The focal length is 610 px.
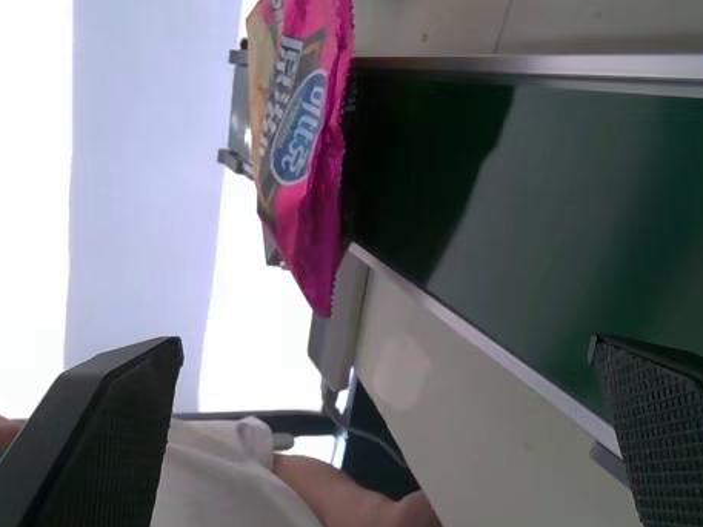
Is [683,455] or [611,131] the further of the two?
[611,131]

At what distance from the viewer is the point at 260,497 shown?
60.1 cm

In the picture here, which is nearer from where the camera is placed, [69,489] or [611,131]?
[69,489]

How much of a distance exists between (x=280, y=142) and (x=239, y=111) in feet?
1.048

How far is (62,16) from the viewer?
765 mm

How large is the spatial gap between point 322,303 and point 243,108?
355 mm

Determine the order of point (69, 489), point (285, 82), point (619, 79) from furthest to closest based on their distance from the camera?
point (285, 82) → point (619, 79) → point (69, 489)

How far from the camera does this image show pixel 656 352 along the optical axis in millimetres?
89

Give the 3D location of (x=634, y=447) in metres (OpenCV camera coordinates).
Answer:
(0.042, 0.028, 0.090)

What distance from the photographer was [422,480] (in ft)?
1.306

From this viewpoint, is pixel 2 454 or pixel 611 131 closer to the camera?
pixel 2 454

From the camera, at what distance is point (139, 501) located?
7.8 centimetres

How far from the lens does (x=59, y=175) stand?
32.95 inches

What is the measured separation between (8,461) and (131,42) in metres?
0.837

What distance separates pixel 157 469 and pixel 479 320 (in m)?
0.124

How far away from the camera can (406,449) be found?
0.423 m

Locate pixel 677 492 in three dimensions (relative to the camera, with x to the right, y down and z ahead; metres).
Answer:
(0.043, 0.030, 0.078)

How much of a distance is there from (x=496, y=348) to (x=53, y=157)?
31.76 inches

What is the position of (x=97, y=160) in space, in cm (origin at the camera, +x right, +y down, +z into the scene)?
(-35.4, -14.4, 83.8)

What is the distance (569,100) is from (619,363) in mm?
92

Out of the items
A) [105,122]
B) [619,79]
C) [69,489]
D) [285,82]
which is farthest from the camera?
[105,122]

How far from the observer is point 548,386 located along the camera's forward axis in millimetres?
160

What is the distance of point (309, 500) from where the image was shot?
0.621 metres
